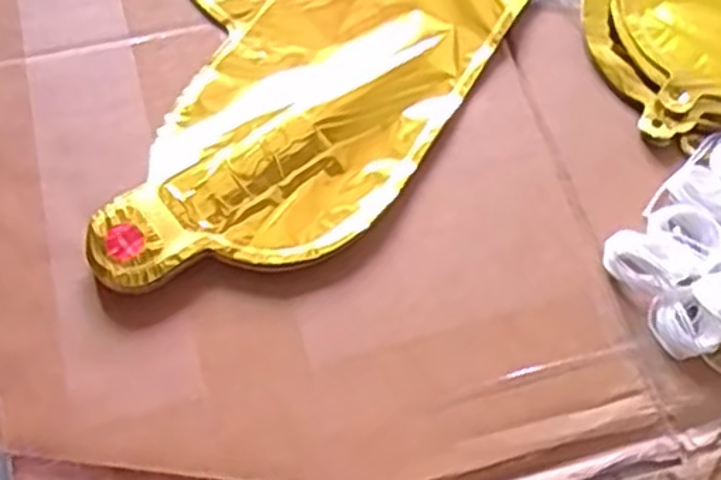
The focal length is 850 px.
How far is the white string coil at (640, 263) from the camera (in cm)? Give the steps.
Endpoints: (605, 270), (687, 271)
Real span ≈ 3.4 cm
Span in the image = √((687 - 605)² + (271 - 270)²) = 82 px
Depth = focal length · real span / span in the image = 850 · 3.4 / 82 = 35.2 cm
